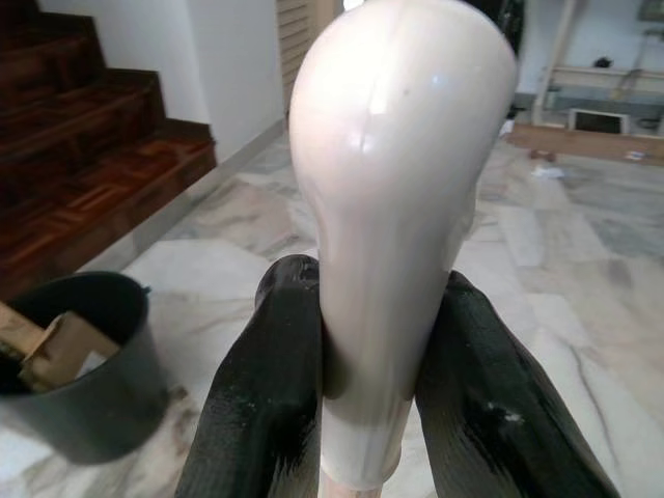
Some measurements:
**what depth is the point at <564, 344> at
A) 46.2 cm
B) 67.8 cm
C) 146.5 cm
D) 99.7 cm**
D) 99.7 cm

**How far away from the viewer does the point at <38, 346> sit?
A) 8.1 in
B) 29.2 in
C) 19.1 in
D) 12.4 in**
B) 29.2 in

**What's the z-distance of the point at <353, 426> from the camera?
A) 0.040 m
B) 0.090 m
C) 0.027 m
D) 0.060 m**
B) 0.090 m

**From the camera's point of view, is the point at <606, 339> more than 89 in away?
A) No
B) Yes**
A) No

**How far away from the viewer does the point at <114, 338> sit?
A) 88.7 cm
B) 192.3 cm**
A) 88.7 cm

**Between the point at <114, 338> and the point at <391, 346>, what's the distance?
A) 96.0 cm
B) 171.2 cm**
A) 96.0 cm

